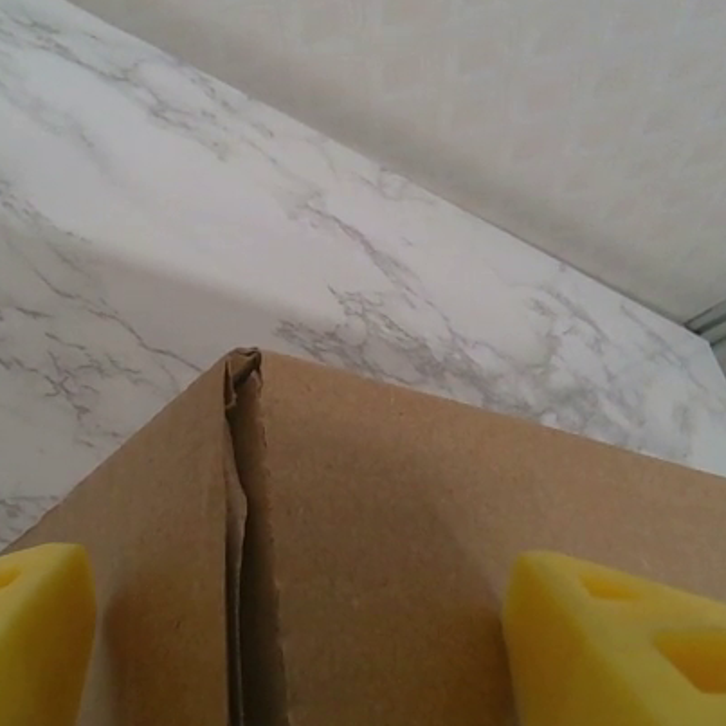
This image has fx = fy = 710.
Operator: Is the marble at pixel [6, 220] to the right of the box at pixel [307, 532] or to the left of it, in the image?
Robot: Left.
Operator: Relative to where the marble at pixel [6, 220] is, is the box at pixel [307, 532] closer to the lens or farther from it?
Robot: Closer.
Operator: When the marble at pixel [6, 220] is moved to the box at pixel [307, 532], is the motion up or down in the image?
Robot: Down.
